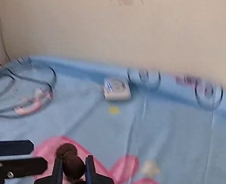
The additional distance from the camera to pixel column 59, row 54, beyond pixel column 148, row 85, is 138 mm.
Pixel column 194, row 93 lies at roughly 372 mm from the camera.
Relative to the camera, pixel column 93, row 54 sits at a depth of 496 mm.
Relative to the camera, pixel column 8, row 27 sits at a depth of 588 mm.
Pixel column 102, row 127 sits 324 mm from the camera.
Looking through the camera, pixel column 139, row 142 is about 292 mm away.
